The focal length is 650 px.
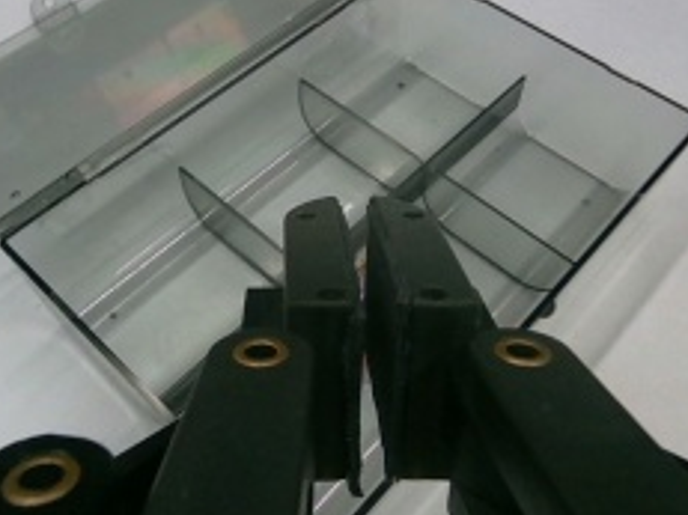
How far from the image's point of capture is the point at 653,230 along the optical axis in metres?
0.243

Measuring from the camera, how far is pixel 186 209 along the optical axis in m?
0.233

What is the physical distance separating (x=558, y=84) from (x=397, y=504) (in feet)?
0.513

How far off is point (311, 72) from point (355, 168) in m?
0.041

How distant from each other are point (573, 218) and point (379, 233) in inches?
6.48

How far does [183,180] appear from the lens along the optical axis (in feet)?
0.708

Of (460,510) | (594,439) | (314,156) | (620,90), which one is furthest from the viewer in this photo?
(314,156)

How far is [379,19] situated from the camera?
262 millimetres

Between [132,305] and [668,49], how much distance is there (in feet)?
0.841

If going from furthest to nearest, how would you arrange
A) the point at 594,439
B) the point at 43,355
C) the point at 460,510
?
the point at 43,355 > the point at 460,510 > the point at 594,439

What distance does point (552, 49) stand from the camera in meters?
0.230

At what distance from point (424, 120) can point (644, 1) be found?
0.137m

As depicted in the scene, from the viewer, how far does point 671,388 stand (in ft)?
0.684

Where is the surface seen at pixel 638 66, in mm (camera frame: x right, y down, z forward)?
(128, -83, 291)

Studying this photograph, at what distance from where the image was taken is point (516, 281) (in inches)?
8.89

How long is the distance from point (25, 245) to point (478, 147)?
0.568ft

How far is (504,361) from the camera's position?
0.075 meters

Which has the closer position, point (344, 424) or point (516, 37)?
point (344, 424)

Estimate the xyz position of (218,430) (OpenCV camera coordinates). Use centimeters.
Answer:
(-1.2, 1.7, 6.2)

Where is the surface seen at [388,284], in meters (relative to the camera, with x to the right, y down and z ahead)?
(0.006, 0.004, 0.088)

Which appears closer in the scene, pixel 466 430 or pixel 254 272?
pixel 466 430

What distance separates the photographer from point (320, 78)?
0.849 ft

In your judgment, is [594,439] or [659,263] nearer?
[594,439]
